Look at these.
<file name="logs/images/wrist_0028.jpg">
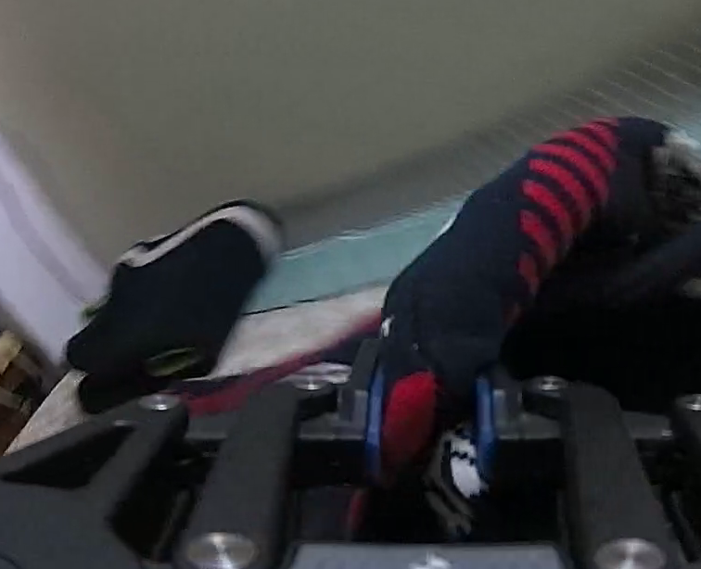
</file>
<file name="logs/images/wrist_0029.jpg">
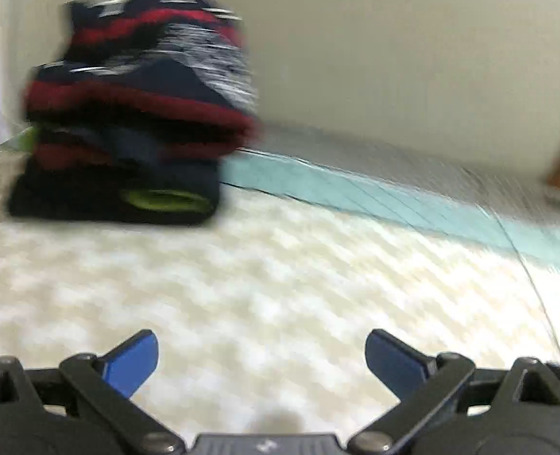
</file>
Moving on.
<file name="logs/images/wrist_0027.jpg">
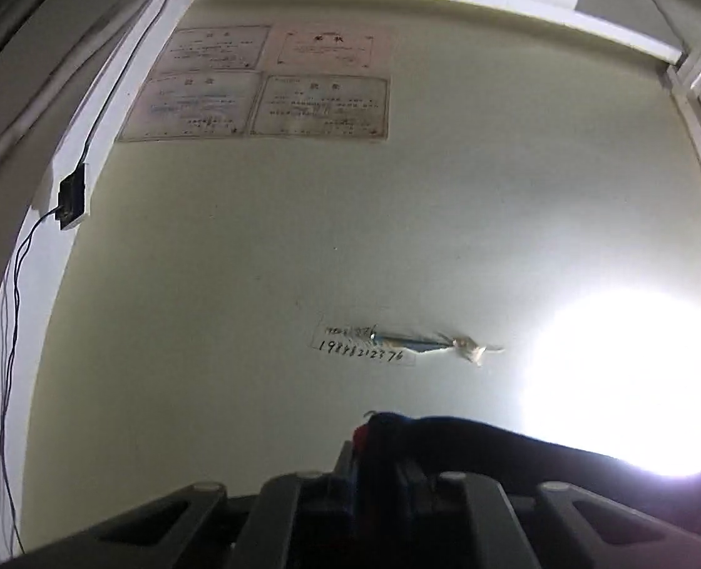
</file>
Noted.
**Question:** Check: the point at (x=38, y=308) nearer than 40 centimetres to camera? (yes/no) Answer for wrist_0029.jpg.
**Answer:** Yes.

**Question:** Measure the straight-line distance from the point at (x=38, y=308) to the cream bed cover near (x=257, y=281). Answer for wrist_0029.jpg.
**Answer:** Approx. 14.6 centimetres.

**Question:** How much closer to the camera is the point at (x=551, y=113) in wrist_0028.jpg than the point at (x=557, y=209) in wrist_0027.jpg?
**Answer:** 39.5 centimetres.

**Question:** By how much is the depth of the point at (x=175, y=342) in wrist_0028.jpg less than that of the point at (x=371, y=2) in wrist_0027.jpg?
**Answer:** 64.8 centimetres.

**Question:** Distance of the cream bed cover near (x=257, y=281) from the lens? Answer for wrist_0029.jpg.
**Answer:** Approx. 23.5 centimetres.

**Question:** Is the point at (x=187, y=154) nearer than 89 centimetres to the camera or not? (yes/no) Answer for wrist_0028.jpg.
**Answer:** Yes.

